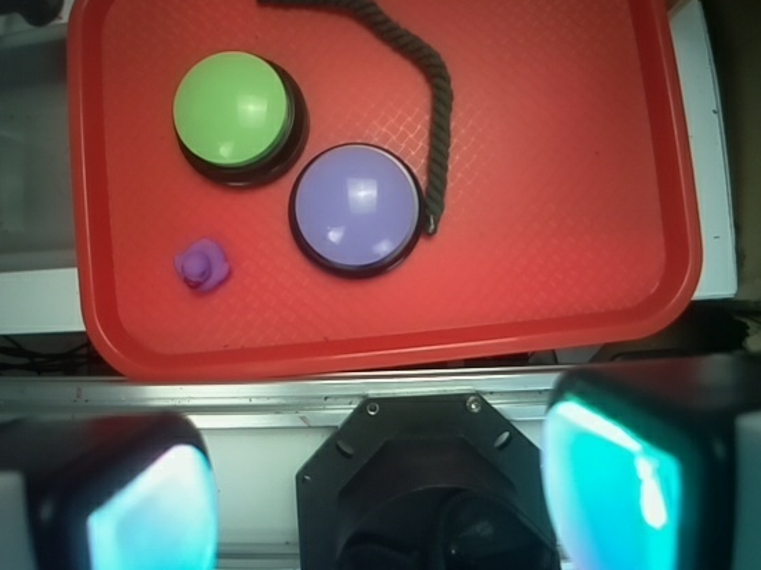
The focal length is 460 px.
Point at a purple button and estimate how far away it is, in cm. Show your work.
Position in the image: (354, 209)
Endpoints: (298, 180), (415, 239)
Span in the image = sqrt((415 - 298)^2 + (239 - 180)^2) = 131 px
Physical span ≈ 8.0 cm
Distance = focal length * physical span / span in the image = 460 * 8.0 / 131 = 28.1 cm
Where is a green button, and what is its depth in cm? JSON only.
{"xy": [237, 109], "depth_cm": 27.3}
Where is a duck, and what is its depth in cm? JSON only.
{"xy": [202, 264], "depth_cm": 28.3}
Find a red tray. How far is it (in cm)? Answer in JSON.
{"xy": [573, 147], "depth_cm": 31.1}
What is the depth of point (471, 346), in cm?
29.3
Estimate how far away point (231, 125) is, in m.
0.274
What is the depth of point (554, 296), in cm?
30.6
